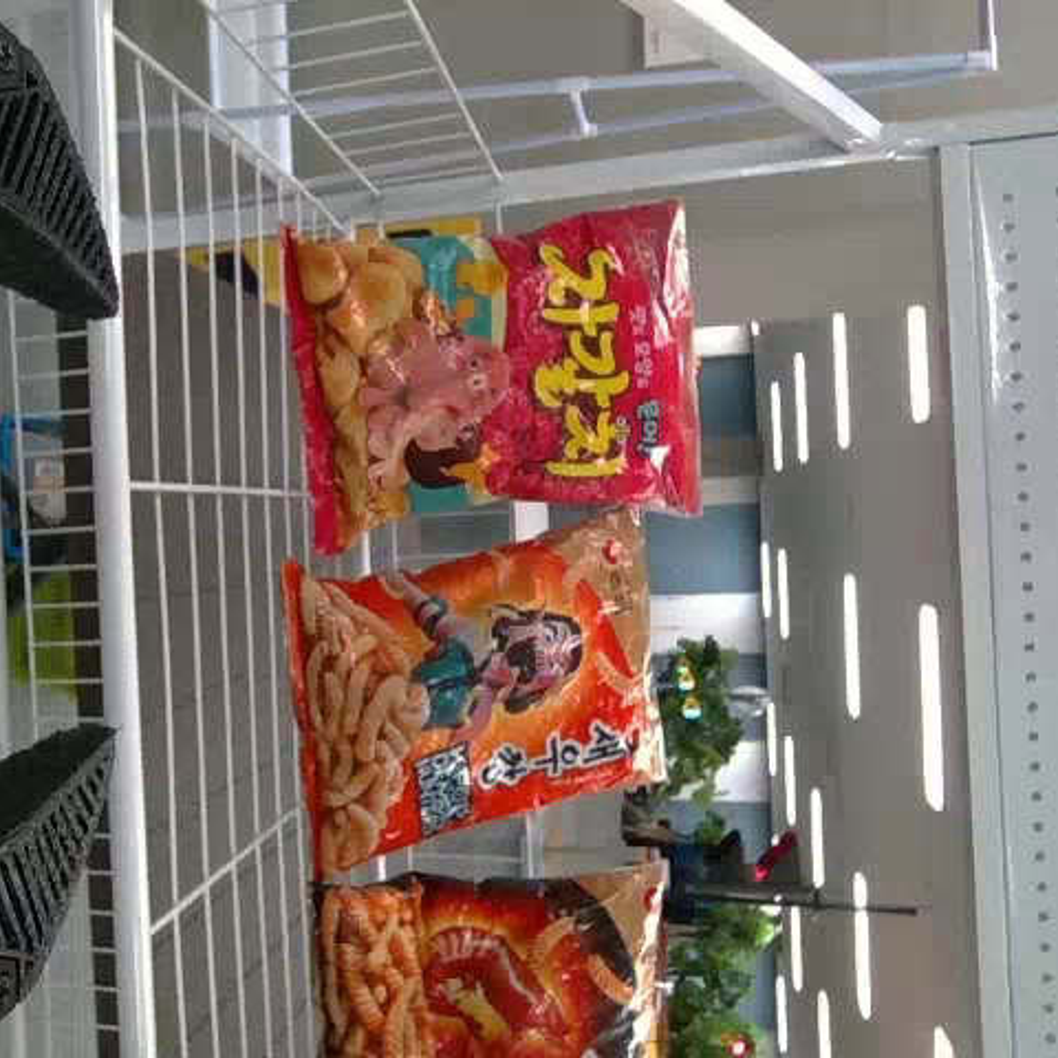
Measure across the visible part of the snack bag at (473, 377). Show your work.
Actual size ~ 21.4 cm
Endpoints: (300, 393), (693, 358)
Size in the image = sqrt((693 - 300)**2 + (393 - 358)**2) = 395 px
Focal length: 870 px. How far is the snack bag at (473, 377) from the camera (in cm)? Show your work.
Depth = focal length * actual size / size in the image = 870 * 21.4 / 395 = 47.1 cm
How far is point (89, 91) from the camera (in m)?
0.257
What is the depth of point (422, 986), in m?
0.451
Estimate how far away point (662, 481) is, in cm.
47.3
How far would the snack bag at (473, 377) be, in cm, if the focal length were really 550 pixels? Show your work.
Depth = focal length * actual size / size in the image = 550 * 21.4 / 395 = 29.8 cm
